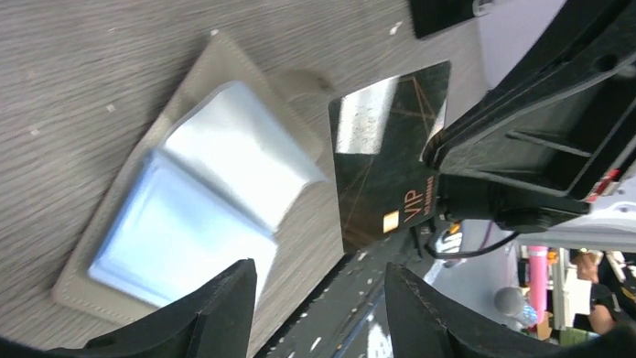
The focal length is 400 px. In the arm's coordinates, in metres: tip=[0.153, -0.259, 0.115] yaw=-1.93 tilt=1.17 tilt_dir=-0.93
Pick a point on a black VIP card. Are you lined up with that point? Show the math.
Black VIP card: at (389, 115)
Spot straight below the gripper: (186, 257)
Error right in the image: about 0.021 m
Error up in the image: about 0.059 m
Image right, in the arm's axes = (cos(yaw), sin(yaw)) = (cos(-1.93), sin(-1.93)) = (-0.352, -0.936)
Image up, in the arm's axes = (-sin(yaw), cos(yaw)) = (0.936, -0.352)
Move = error right * image right + error up * image up = 0.021 * (-0.352, -0.936) + 0.059 * (0.936, -0.352) = (0.048, -0.040) m
Goal = tip + move = (0.153, -0.259) + (0.048, -0.040) = (0.201, -0.299) m
Distance to move = sqrt(0.048^2 + (-0.040)^2) = 0.062 m
Lined up (within 0.02 m)? 0.062 >= 0.02, so no
